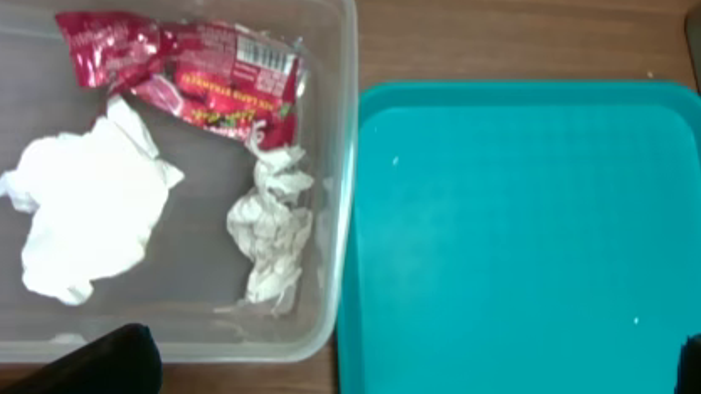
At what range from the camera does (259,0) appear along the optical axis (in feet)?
0.93

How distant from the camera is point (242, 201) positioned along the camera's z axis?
33.1 centimetres

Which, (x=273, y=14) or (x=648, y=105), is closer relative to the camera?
(x=273, y=14)

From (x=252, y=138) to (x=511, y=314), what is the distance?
0.20 meters

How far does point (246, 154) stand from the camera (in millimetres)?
354

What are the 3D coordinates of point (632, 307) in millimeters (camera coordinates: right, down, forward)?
(200, 79, 369)

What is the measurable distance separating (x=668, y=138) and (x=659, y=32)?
0.09 meters

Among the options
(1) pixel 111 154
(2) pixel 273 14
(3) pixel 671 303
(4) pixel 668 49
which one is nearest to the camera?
(2) pixel 273 14

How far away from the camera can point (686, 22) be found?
41.4 cm

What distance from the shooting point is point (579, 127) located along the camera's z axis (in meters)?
0.39

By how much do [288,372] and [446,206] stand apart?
0.14 meters

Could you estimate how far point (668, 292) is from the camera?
373 millimetres

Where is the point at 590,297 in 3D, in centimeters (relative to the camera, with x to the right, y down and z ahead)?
(16.7, 7.0, 36.7)

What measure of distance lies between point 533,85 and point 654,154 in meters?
0.11

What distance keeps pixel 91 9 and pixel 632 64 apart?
1.230 ft

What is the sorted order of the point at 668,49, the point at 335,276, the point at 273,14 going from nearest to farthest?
the point at 335,276, the point at 273,14, the point at 668,49

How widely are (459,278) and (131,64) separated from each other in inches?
9.34

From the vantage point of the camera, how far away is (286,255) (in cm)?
31.7

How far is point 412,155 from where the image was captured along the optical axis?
0.37 metres

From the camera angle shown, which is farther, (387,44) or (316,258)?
(387,44)

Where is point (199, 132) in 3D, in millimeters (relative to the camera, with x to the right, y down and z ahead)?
(-93, -41, 353)

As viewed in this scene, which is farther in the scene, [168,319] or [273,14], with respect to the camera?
[168,319]

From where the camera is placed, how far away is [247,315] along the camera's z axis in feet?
1.11
